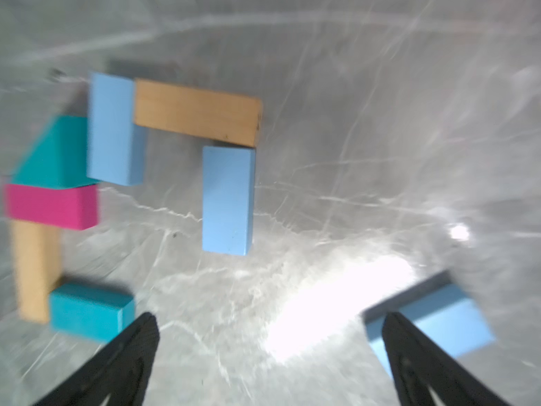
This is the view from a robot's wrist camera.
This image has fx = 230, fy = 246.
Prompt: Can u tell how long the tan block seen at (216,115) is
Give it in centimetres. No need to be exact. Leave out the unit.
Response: 7

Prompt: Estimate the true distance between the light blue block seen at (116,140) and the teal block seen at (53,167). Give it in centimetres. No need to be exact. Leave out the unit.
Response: 4

